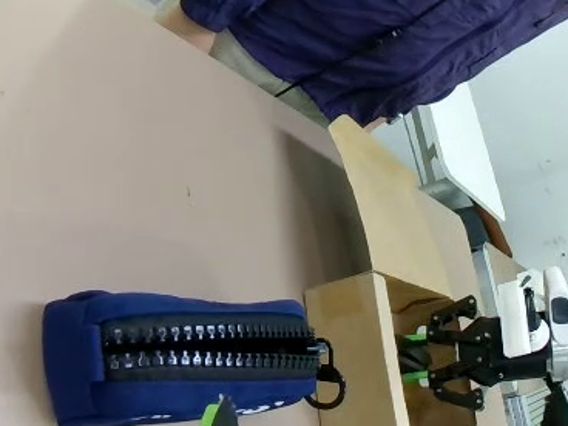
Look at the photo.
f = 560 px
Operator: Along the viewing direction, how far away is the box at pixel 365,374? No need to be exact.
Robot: 0.53 m
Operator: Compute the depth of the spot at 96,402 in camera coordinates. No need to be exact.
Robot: 0.29 m
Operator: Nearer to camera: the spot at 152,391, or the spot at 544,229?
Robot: the spot at 152,391
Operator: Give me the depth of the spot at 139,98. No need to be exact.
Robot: 0.48 m
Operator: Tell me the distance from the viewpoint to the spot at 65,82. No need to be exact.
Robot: 0.41 m
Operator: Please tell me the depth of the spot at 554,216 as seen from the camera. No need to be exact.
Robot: 3.23 m
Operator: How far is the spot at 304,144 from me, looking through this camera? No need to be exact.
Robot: 0.71 m
